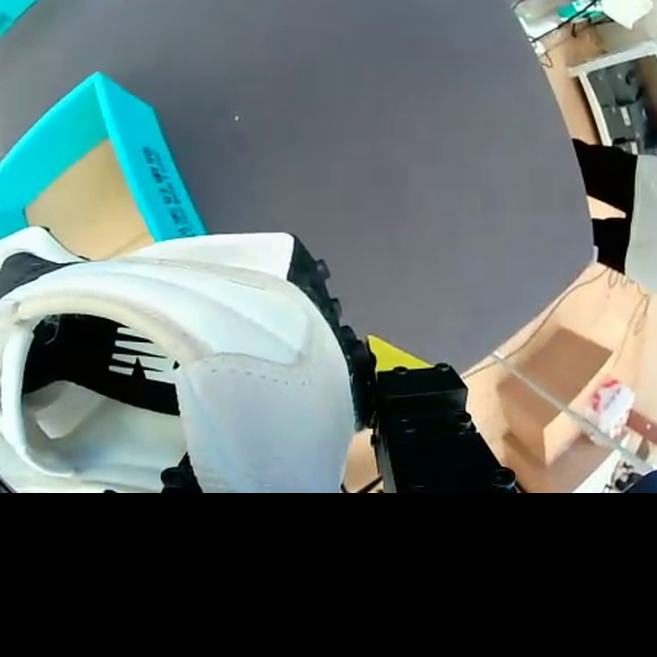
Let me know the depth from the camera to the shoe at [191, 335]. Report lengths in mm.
63
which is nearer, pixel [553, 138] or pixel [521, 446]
pixel [553, 138]
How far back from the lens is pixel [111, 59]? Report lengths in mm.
304
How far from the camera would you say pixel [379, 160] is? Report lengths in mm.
392
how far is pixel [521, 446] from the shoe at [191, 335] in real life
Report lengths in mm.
2340
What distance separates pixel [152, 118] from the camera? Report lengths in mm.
325
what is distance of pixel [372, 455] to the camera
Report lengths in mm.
1417
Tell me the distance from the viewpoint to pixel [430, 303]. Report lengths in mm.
442
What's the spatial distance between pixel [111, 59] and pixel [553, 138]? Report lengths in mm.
749
